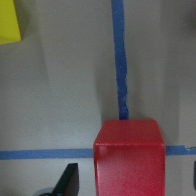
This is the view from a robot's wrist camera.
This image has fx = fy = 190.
1. Check the wrist cam and decide if the hand goes up or down to aim at the red block located at <129, 156>. Answer in a sentence.
Shift up, then it points at the red block located at <129, 156>.
